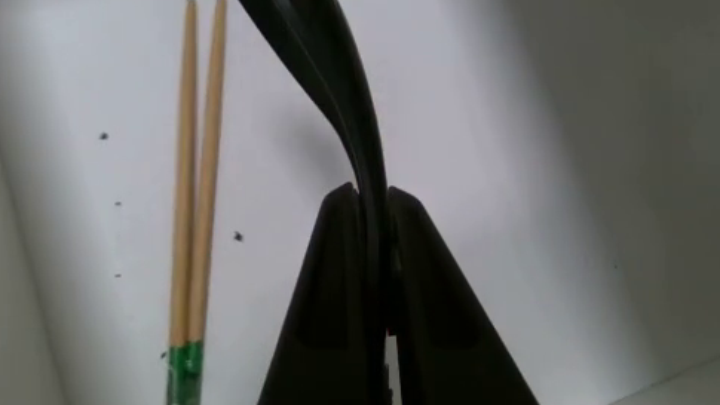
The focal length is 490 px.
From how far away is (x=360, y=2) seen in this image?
240 mm

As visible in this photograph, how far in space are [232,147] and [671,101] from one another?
0.221 meters

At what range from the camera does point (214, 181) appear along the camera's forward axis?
21.3 cm

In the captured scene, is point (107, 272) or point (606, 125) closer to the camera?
point (107, 272)

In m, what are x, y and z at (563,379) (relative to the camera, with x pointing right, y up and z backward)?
(0.092, -0.081, -0.221)

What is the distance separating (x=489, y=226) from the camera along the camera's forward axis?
230 mm

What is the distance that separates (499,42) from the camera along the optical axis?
24.6cm

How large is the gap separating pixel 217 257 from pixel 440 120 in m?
0.122

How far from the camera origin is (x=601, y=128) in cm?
24.7

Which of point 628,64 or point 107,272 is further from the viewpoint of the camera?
point 628,64

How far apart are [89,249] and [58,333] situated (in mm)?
36

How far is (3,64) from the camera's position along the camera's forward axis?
207 millimetres

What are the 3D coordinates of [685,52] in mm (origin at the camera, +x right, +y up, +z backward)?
(167, 77, -257)

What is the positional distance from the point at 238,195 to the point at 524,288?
5.46 inches

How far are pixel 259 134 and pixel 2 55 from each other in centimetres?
11.9

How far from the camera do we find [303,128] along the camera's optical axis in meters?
0.224

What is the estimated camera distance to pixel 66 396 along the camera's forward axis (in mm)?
190

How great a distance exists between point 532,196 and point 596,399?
3.82 inches

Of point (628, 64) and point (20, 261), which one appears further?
point (628, 64)

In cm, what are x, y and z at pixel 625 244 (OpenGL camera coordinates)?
(12.8, -2.0, -23.8)

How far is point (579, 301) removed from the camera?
22.9 centimetres
